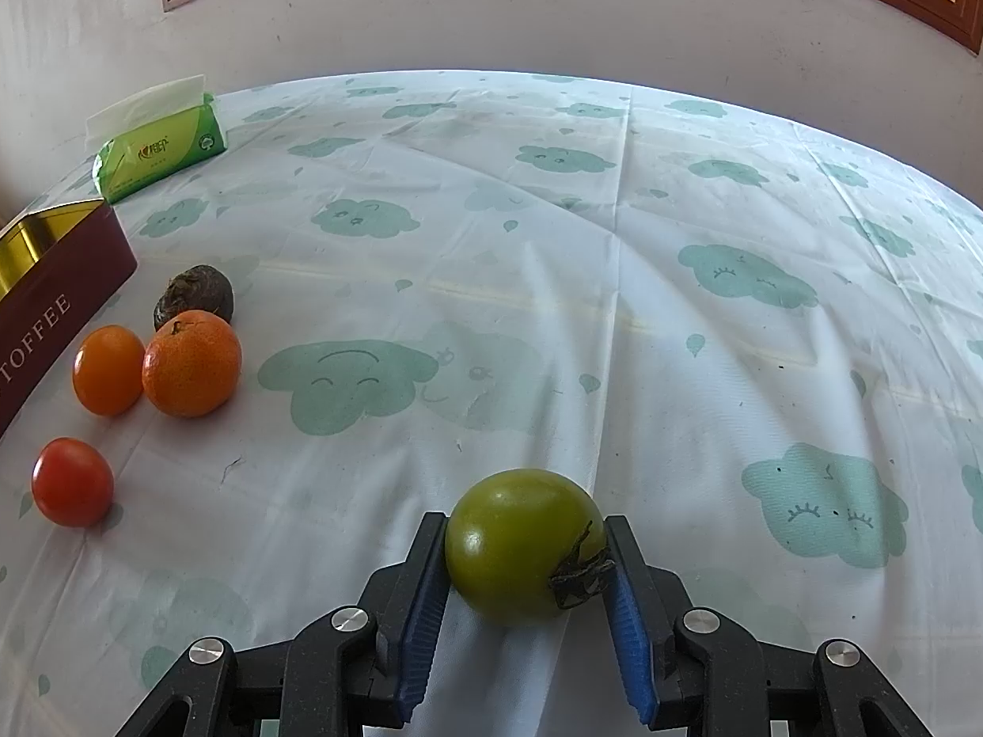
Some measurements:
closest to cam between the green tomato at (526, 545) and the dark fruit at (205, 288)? The green tomato.
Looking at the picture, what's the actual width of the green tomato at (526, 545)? Approximately 3.6 centimetres.
